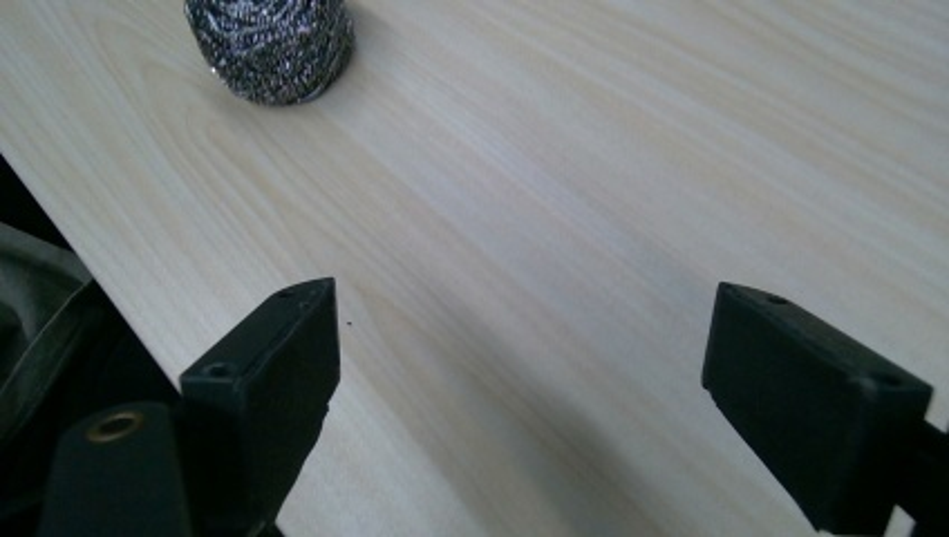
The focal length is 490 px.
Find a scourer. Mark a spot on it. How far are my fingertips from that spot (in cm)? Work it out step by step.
Where the fingertips would meet: at (512, 296), depth ≈ 11.2 cm
Scourer: at (269, 45), depth ≈ 17.3 cm
Forward = object depth - fingertip depth = 17.3 - 11.2 = 6.1 cm
Right of the fingertips ≈ -8.2 cm
Down from the fingertips ≈ -8.6 cm
Total distance = √(forward² + right² + down²) = √(6.1² + (-8.2)² + (-8.6)²) = 13.4 cm
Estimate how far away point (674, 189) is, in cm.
17.4
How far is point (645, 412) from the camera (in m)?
0.150
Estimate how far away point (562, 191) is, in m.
0.178
